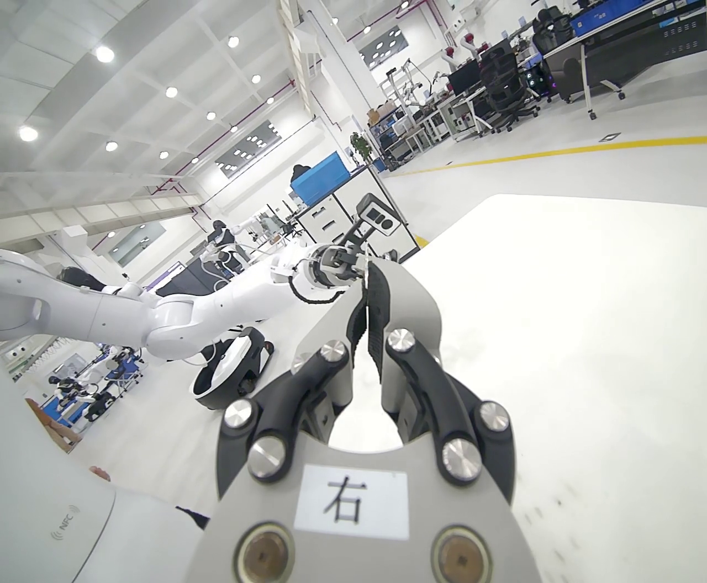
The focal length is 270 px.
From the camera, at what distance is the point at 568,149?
2214 millimetres

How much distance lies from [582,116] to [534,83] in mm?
1816

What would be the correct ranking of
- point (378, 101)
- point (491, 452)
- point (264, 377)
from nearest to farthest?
point (491, 452) < point (264, 377) < point (378, 101)

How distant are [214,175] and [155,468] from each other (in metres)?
6.067

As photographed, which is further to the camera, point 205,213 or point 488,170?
point 205,213

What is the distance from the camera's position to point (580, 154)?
6.639 feet

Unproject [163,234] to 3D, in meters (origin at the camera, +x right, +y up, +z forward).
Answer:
(-4.599, 1.030, 5.957)

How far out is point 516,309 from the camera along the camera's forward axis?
0.356 metres

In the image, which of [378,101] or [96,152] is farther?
[378,101]

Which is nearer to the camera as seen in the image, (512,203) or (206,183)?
(512,203)

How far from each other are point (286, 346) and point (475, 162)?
3.437 meters

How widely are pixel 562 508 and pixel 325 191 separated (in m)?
2.026

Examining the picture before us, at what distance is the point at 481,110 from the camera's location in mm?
4428

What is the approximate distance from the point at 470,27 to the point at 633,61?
4882mm

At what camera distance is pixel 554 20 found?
9.222 feet

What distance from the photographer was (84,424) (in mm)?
4420

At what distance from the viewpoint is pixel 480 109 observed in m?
4.420

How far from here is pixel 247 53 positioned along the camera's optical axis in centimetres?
442.7

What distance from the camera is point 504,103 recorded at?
3.913 m

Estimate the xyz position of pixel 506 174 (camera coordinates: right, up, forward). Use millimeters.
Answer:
(1490, 1056, 2656)

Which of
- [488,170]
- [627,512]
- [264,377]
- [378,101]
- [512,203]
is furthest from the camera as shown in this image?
[378,101]

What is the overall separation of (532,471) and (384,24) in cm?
820.2

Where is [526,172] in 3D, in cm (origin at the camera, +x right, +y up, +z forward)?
(153.3, 97.3, 239.7)
